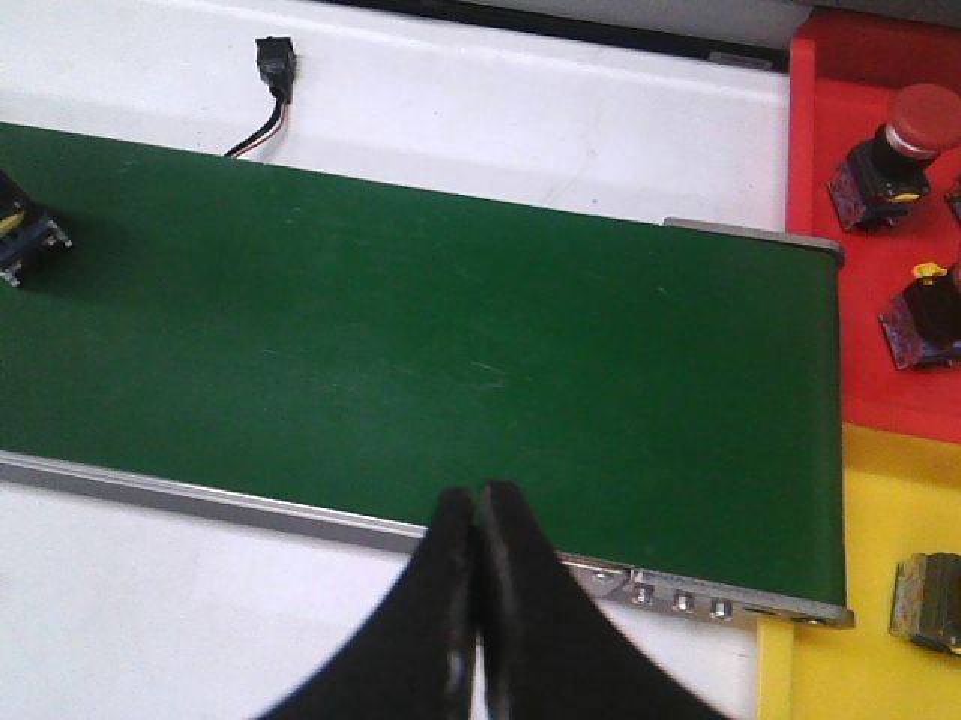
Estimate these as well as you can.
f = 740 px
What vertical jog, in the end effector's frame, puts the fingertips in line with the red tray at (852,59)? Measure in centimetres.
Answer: 7.4 centimetres up
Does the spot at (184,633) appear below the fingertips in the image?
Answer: Yes
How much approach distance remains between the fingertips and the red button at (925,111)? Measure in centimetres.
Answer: About 26.0 centimetres
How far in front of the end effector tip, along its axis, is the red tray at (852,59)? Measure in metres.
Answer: About 0.368 metres
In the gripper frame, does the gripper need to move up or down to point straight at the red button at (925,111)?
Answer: Up
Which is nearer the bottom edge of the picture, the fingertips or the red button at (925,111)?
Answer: The fingertips
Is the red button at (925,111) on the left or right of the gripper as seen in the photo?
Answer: Right
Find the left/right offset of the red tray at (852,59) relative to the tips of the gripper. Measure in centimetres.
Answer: 21.3 centimetres to the right
